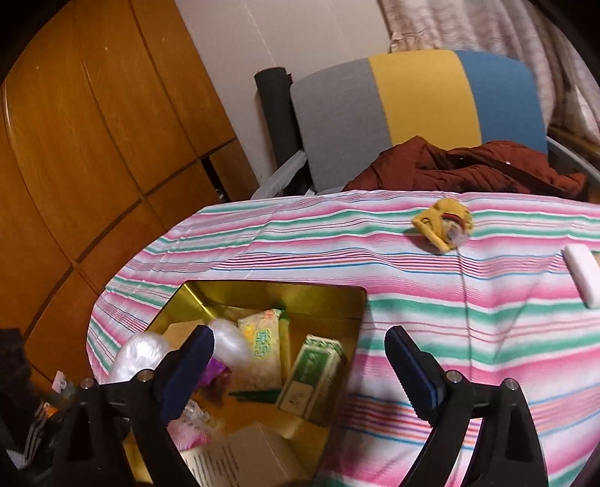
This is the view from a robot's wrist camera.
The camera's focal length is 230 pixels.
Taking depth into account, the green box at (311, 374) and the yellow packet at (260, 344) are 7.4 centimetres apart.
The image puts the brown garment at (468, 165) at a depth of 39.3 centimetres.
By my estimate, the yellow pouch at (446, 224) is 22.2 centimetres from the camera.
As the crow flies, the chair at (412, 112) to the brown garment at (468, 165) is 41.5 centimetres.
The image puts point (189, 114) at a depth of 89.8 centimetres.
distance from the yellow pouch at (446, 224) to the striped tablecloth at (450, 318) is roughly 10.9 centimetres
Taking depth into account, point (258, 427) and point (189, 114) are 127.4 centimetres apart.
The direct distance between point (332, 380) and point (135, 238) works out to 87.0 centimetres.
